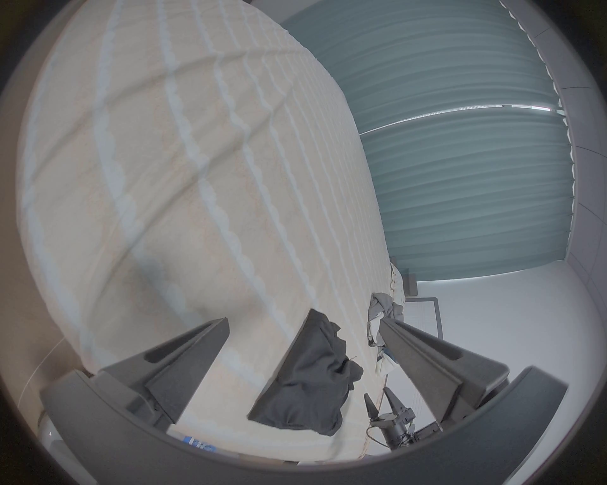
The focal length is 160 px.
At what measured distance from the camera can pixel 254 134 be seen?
7.55 inches

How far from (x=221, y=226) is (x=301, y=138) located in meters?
0.258

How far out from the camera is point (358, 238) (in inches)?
21.45

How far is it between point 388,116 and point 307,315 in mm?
1636

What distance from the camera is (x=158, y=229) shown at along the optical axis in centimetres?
10.2

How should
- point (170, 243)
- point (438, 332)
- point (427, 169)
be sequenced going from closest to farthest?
point (170, 243), point (438, 332), point (427, 169)

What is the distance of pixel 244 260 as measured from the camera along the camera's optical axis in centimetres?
17.1

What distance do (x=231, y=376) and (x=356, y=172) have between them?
0.797 meters

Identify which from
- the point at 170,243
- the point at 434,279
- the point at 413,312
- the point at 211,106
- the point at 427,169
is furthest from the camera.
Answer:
the point at 434,279

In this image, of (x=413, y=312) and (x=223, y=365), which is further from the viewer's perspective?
(x=413, y=312)

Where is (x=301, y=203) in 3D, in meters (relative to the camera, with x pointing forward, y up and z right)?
(0.274, 0.067, -0.004)

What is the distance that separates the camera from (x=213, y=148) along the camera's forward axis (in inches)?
5.69

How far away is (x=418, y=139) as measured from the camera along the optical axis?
3.506ft

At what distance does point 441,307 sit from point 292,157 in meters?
1.809

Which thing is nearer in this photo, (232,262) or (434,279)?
(232,262)

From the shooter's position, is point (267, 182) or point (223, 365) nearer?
point (223, 365)

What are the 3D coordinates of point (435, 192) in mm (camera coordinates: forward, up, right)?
(1196, 454, 1194)

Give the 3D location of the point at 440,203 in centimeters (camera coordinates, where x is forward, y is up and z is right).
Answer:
(121.1, 36.3, 126.2)

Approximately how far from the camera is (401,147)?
117.2 centimetres

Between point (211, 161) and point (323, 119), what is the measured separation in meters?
0.445

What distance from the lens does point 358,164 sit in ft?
2.574

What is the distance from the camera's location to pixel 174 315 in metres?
0.103

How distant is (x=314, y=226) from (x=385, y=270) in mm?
1011
